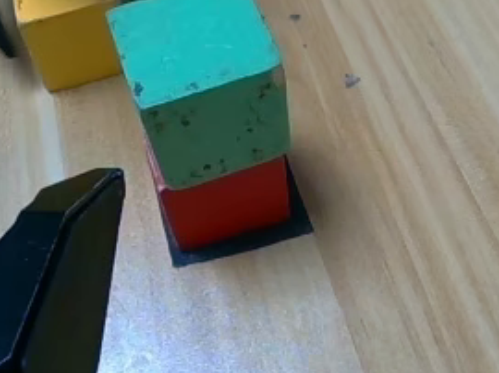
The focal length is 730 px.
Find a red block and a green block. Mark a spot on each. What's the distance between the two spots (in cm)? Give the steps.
Red block: at (228, 207), depth ≈ 23.6 cm
Green block: at (198, 52), depth ≈ 19.8 cm
Difference in the image plane ≈ 4.5 cm
Depth difference = 23.6 - 19.8 = 3.8 cm
Straight-line distance = sqrt(difference in the image plane^2 + depth difference^2) = sqrt(4.5^2 + 3.8^2) = 5.9 cm
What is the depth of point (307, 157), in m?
0.268
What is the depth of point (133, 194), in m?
0.263
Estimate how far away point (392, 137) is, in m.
0.270
